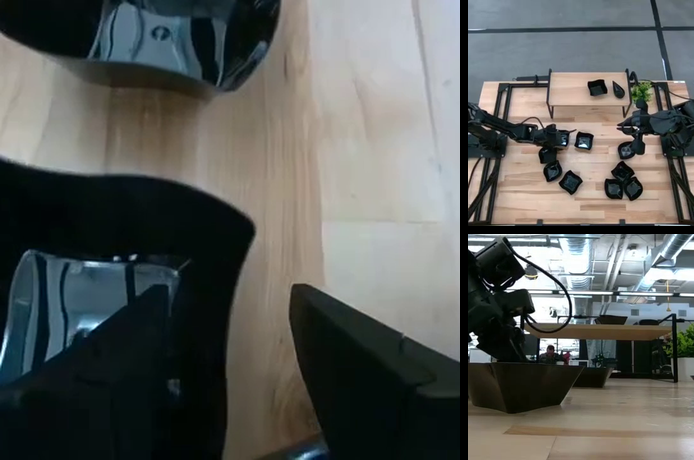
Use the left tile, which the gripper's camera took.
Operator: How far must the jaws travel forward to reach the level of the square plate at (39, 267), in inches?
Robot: 1.0 inches
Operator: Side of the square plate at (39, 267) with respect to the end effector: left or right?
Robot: Left
